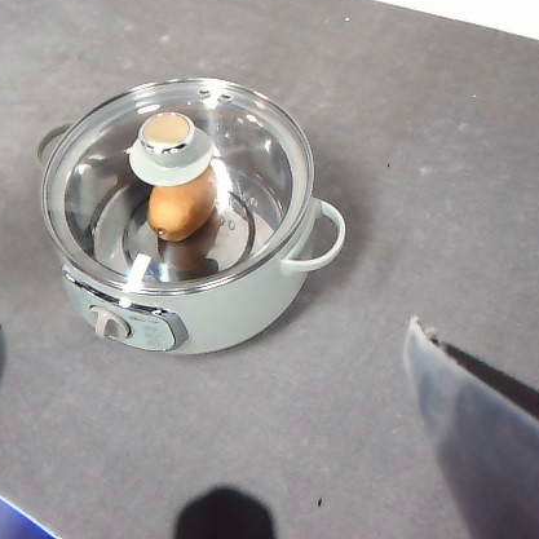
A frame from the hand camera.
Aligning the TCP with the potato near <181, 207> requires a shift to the left.
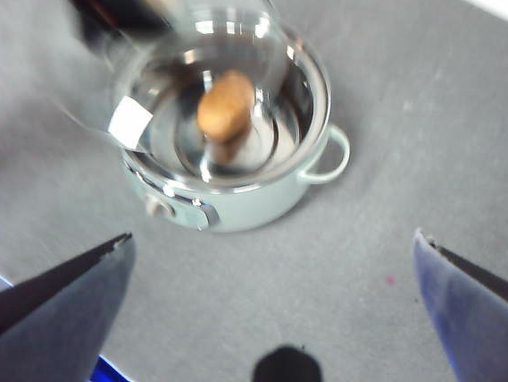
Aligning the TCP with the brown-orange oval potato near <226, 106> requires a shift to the left.
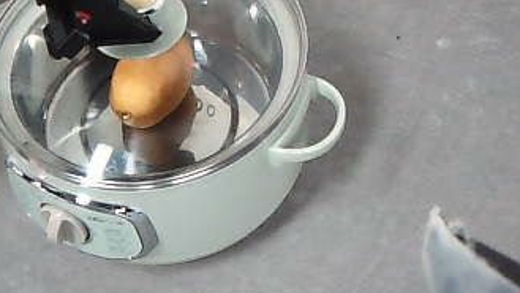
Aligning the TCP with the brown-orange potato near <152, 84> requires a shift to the left.
